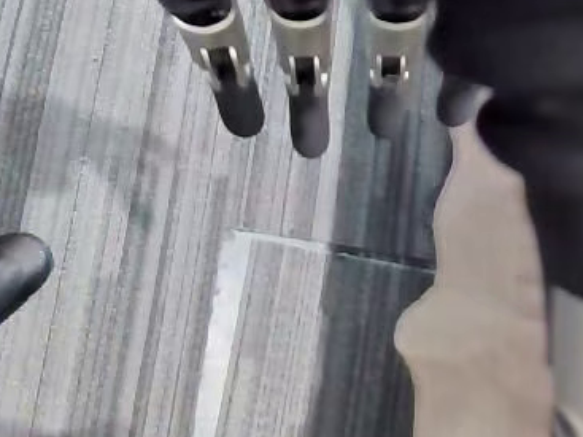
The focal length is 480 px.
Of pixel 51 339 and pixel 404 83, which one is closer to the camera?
pixel 404 83

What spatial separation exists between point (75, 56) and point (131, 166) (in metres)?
0.134

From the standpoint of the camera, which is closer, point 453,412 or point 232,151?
point 453,412

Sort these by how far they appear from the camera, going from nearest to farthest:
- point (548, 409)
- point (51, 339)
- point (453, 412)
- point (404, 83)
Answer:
point (404, 83) → point (548, 409) → point (453, 412) → point (51, 339)

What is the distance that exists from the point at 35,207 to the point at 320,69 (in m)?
0.492

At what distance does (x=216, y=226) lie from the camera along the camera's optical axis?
0.601 meters

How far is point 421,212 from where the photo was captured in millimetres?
674

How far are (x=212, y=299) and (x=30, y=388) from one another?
0.645 feet

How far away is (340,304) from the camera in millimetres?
630

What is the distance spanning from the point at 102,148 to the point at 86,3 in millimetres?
167

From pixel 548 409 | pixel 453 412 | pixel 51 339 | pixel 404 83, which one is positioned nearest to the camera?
pixel 404 83

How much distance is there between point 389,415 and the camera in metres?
0.633

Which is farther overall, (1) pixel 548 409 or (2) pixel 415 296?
(2) pixel 415 296

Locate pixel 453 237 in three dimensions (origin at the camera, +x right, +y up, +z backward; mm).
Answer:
(172, -21, -488)

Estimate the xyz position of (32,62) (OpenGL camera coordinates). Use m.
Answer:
(-0.275, 0.168, -0.569)

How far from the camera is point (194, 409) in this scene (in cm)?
58.0

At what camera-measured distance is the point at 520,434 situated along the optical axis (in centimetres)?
34.1

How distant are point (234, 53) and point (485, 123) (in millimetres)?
87

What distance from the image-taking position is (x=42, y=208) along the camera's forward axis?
559mm

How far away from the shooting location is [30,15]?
0.573m

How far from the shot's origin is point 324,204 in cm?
63.6

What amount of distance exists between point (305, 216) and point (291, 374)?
0.198 metres

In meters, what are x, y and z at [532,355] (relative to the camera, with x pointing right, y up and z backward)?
(0.180, -0.102, -0.338)
